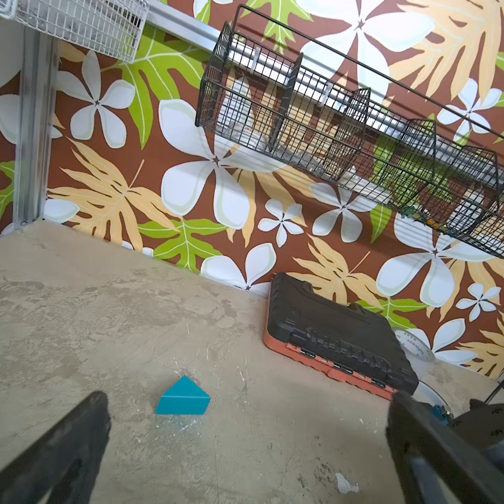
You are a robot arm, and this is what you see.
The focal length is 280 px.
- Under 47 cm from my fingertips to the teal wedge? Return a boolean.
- true
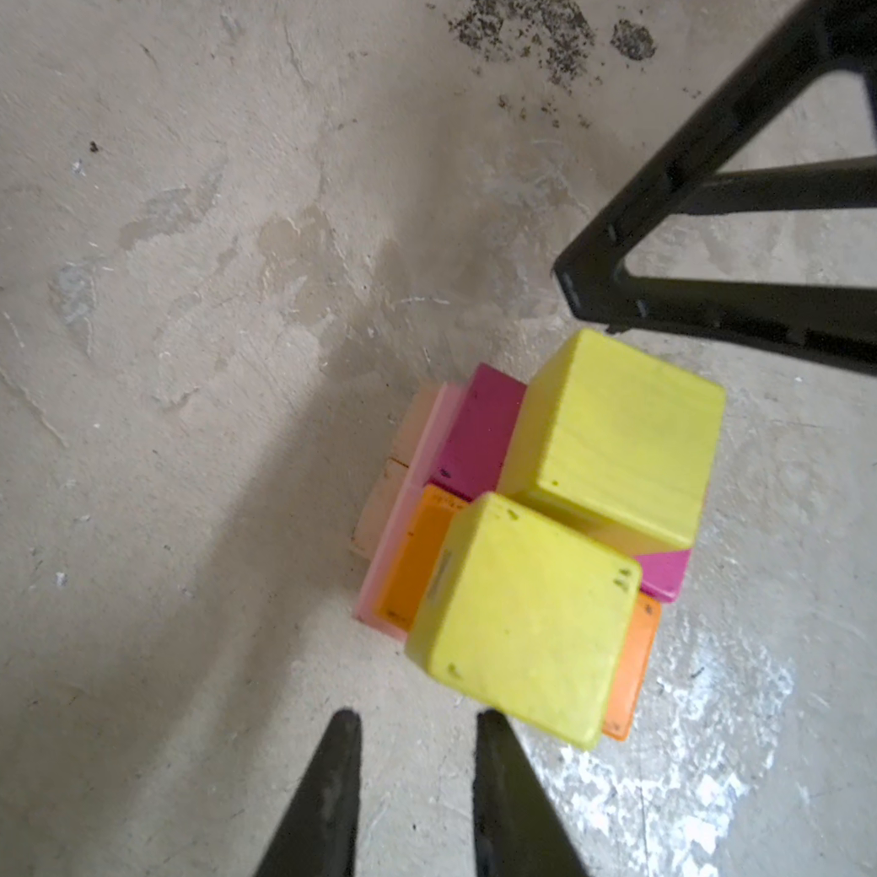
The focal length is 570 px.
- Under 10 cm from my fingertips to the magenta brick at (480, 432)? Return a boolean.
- true
